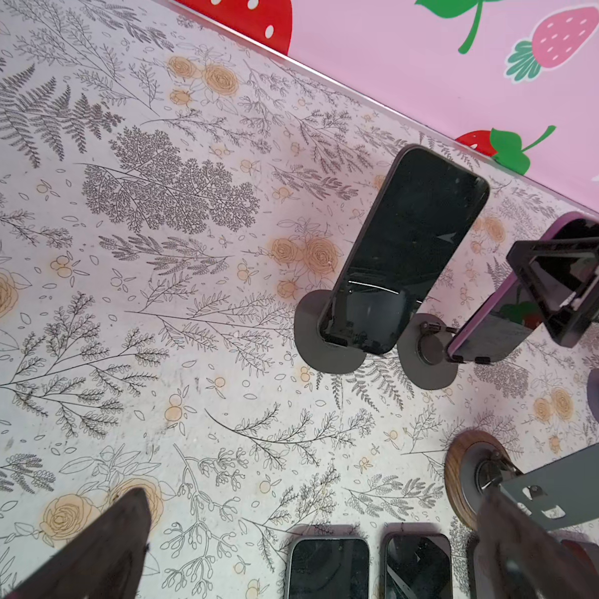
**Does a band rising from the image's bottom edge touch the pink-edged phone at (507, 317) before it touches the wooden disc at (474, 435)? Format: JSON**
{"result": "no"}

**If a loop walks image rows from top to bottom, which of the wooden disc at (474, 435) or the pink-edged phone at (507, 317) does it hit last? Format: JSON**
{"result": "the wooden disc"}

